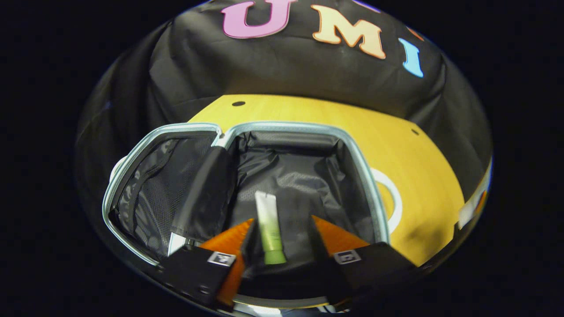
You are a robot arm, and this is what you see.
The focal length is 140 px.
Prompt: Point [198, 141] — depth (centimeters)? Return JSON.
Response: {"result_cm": 26.0}

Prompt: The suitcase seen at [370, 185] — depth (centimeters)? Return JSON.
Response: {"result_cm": 16.4}

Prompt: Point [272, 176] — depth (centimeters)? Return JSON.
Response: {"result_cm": 24.9}

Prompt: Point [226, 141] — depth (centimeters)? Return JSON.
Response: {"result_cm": 22.4}

